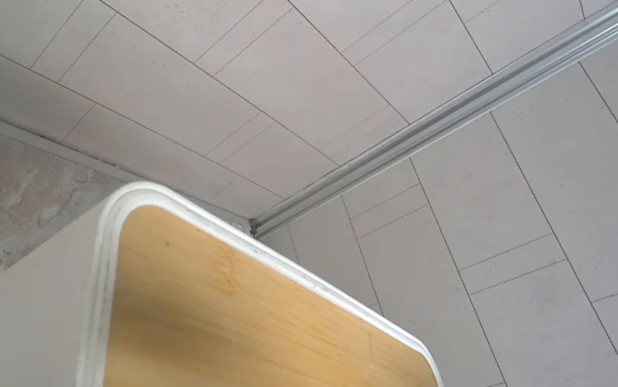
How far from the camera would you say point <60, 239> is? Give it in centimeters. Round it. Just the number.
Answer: 10
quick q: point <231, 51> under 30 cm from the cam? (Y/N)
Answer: N
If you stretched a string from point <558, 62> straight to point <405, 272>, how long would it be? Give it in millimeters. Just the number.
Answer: 352
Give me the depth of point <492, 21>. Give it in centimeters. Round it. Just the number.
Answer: 73
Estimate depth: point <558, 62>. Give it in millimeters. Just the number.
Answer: 808
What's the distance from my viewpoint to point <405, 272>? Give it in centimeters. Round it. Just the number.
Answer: 84
